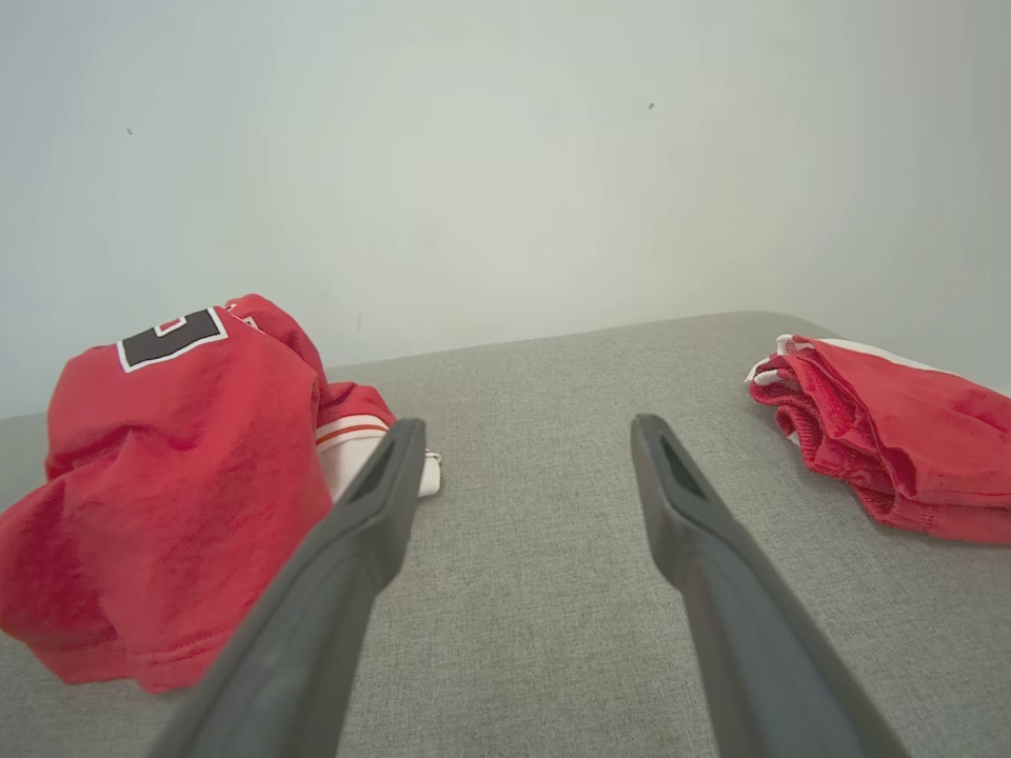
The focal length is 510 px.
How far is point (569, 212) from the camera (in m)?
0.62
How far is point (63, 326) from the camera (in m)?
0.63
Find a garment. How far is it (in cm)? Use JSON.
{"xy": [126, 561], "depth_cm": 19.8}
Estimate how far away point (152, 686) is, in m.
0.20
